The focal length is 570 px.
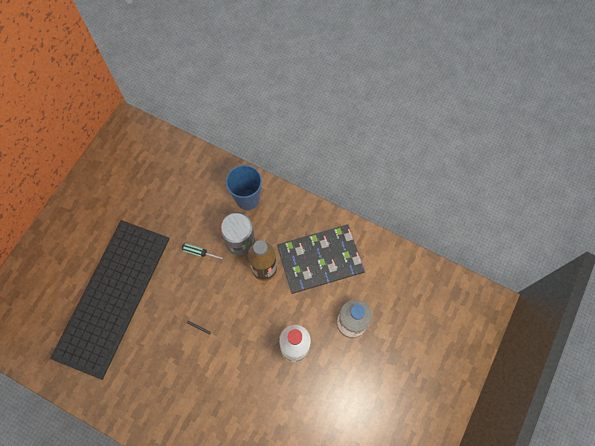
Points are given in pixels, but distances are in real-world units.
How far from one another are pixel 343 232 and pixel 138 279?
504 mm

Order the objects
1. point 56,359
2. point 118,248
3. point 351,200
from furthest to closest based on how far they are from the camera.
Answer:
point 351,200 > point 118,248 > point 56,359

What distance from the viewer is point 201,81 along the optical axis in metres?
2.250

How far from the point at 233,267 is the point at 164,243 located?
0.580ft

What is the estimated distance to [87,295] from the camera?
1331 millimetres

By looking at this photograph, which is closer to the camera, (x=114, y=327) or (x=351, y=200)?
(x=114, y=327)

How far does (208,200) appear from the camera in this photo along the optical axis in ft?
4.687

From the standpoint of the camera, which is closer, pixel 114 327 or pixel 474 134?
pixel 114 327

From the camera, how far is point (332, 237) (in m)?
1.385

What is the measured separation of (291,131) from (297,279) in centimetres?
95.8

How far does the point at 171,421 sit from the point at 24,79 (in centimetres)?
78.7

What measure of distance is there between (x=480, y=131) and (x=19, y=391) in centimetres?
187.5

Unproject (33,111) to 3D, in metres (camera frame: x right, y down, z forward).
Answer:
(-0.571, -0.240, 1.224)

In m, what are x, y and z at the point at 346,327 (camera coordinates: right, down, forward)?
(0.105, 0.225, 1.223)

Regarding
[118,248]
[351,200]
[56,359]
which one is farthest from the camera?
[351,200]

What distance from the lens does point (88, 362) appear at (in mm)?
1277

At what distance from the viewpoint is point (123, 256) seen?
1.363 m

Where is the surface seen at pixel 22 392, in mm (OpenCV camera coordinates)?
(-897, 552, 1850)

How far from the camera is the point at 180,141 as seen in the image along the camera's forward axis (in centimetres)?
148.4

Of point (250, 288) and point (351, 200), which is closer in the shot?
point (250, 288)

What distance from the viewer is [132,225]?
139.0cm

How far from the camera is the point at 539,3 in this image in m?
2.387

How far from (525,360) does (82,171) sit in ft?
3.698
